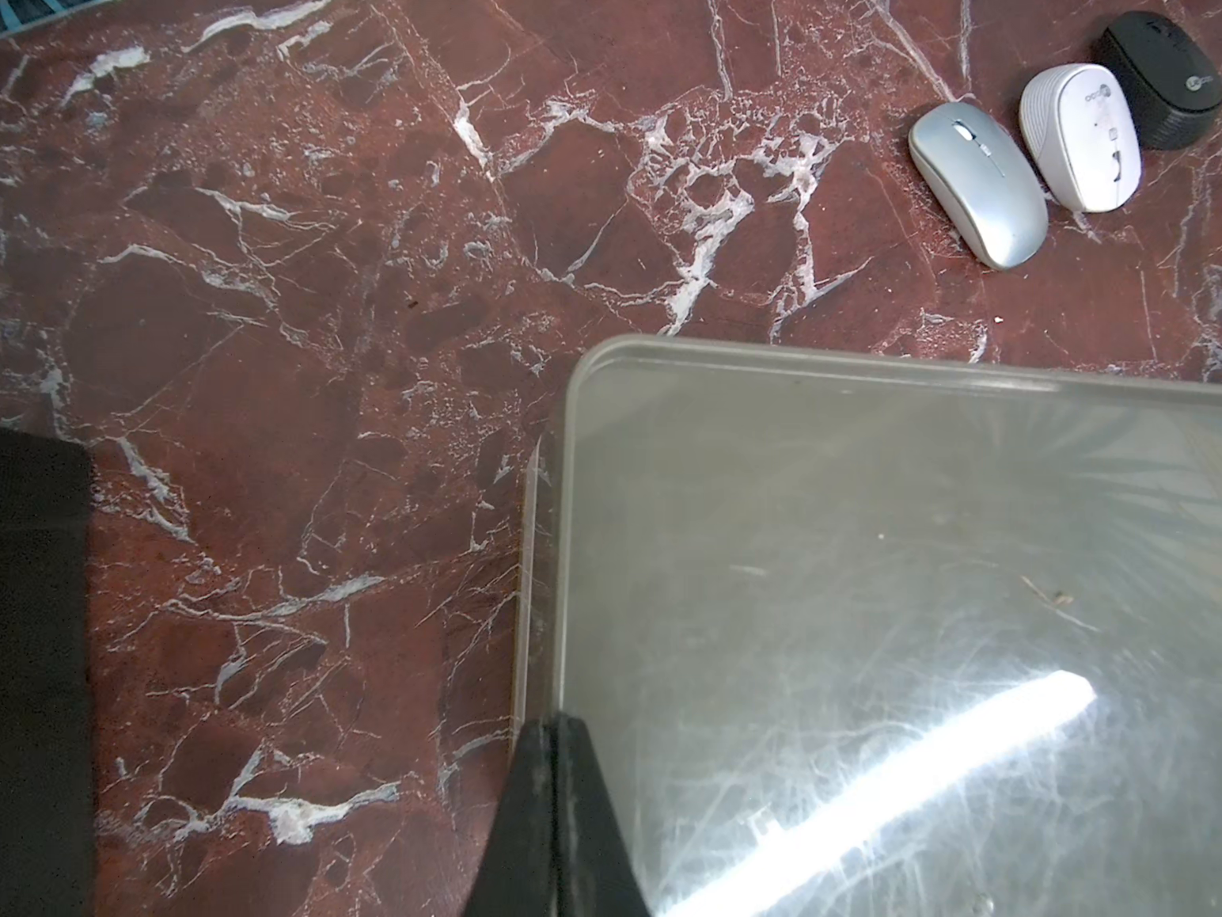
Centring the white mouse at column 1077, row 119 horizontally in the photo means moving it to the left.
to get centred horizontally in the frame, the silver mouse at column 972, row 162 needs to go left.
